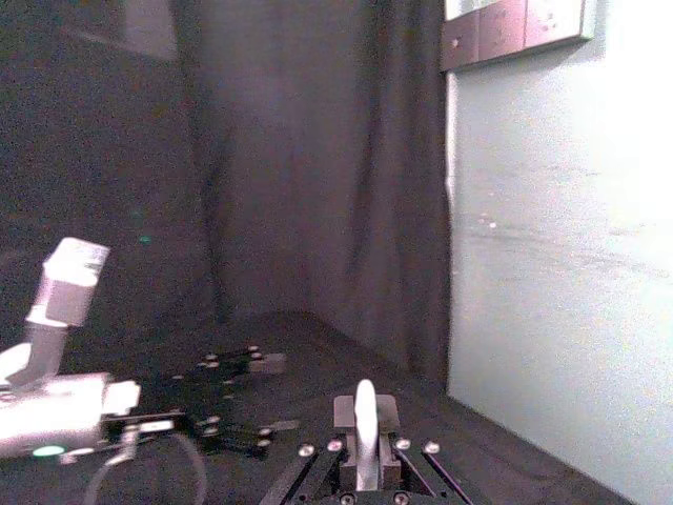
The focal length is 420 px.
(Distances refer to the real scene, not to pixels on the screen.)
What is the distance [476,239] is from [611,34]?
0.398 metres

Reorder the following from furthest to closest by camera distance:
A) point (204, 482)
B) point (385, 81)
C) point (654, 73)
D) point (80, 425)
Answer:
point (385, 81)
point (654, 73)
point (204, 482)
point (80, 425)

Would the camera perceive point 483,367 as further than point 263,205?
Yes

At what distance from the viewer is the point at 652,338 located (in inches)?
23.96

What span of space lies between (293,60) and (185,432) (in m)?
0.654

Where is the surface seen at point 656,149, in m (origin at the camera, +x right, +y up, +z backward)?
(0.443, 0.143, -0.567)

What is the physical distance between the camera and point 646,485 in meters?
0.653

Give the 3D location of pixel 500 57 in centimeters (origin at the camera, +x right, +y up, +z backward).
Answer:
(27.9, 33.4, -69.9)

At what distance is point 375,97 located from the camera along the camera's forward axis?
815 millimetres

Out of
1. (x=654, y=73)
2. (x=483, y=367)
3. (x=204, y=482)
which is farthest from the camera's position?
(x=483, y=367)

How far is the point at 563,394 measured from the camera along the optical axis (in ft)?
2.437

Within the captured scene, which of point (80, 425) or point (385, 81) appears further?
point (385, 81)

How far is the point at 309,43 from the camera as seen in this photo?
0.759 metres

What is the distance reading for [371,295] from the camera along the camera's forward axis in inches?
36.03

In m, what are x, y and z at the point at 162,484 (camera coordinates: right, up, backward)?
(-0.174, -0.232, -0.412)

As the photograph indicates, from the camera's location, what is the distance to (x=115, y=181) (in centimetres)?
68.9

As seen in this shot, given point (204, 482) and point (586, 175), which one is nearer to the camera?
point (204, 482)

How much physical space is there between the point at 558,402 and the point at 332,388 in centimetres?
45.3

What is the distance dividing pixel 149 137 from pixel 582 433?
0.910m

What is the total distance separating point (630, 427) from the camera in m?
0.656

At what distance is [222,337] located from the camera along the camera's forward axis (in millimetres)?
775

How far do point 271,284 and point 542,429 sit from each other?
0.602 m

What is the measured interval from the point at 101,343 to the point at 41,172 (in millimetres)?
309
